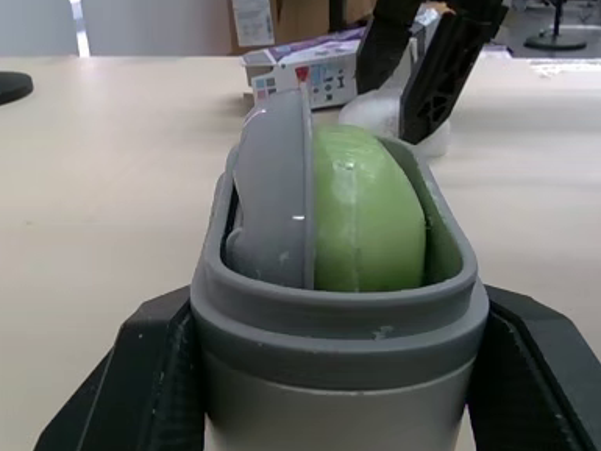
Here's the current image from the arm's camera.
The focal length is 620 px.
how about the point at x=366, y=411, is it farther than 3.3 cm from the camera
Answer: yes
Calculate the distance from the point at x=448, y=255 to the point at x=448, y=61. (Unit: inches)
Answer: 9.6 in
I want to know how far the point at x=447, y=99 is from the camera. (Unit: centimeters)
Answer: 32.3 cm
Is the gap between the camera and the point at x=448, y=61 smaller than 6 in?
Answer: no
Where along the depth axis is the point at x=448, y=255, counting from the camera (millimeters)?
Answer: 88 mm
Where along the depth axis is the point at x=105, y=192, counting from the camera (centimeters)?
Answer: 32.6 cm
